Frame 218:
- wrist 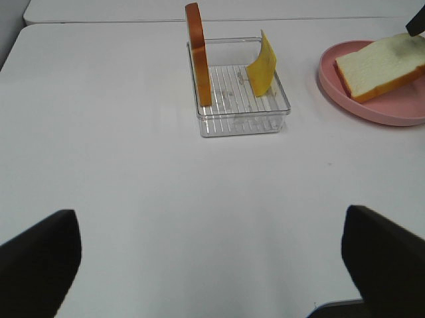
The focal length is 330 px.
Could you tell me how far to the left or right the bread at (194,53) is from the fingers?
Left 18 millimetres
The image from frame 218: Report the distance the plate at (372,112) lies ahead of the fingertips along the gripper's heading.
Approximately 365 millimetres
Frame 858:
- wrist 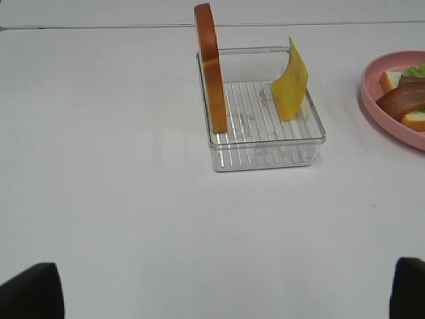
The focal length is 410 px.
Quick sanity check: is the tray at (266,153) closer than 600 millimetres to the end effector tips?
Yep
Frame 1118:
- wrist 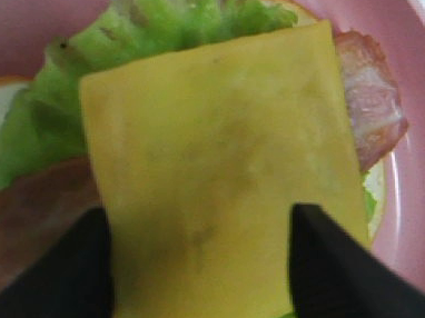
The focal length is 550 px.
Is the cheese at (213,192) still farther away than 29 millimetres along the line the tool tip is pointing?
Nope
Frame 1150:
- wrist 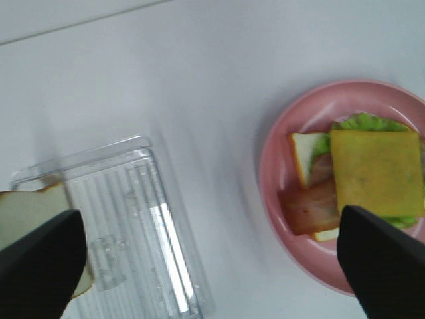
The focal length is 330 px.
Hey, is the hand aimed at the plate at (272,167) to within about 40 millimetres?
Nope
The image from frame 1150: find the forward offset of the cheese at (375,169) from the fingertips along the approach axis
Approximately 175 millimetres
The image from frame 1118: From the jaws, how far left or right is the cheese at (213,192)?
Right 4 millimetres
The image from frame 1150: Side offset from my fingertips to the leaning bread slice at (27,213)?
Left 164 millimetres
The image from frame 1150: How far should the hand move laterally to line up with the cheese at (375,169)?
Right 155 millimetres
